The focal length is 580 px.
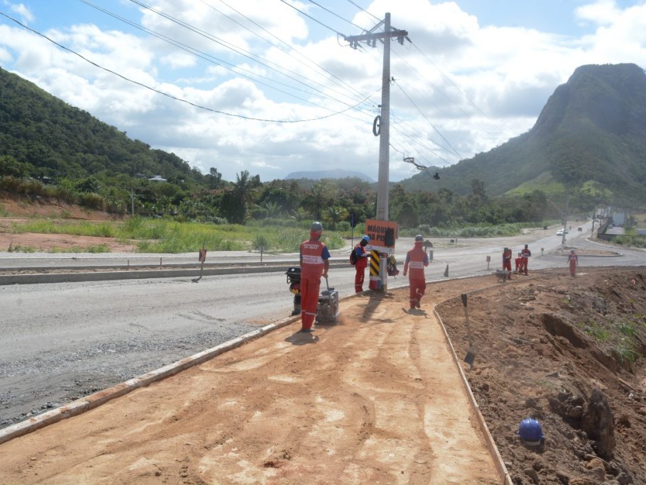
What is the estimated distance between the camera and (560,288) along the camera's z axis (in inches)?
864

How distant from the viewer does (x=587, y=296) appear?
20795mm

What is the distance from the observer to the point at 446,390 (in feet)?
21.7

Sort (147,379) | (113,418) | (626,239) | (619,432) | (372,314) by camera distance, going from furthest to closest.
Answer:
(626,239) > (372,314) > (619,432) > (147,379) > (113,418)

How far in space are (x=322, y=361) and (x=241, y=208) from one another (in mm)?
61972

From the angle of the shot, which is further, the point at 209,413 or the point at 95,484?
the point at 209,413

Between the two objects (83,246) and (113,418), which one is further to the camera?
(83,246)

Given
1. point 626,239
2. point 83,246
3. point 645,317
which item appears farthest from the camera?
point 626,239

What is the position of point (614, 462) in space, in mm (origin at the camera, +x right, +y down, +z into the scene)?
(3557, 2686, 7056)

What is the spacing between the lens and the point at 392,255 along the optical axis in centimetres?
1611

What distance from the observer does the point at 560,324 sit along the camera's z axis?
1449 cm

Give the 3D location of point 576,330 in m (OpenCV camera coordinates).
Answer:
(6.36, 2.20, 14.51)

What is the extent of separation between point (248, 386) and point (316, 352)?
6.26 feet

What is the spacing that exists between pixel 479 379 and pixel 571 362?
200 inches

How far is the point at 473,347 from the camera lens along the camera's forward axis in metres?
9.76

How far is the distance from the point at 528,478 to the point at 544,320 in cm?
1017

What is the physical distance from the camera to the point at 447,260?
3883cm

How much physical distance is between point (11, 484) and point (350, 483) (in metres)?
2.30

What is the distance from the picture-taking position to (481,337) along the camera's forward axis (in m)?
10.9

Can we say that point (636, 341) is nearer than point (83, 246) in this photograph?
Yes

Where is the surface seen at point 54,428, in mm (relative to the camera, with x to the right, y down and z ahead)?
(-2314, 1601, 4981)

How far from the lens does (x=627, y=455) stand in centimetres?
831

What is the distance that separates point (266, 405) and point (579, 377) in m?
7.52
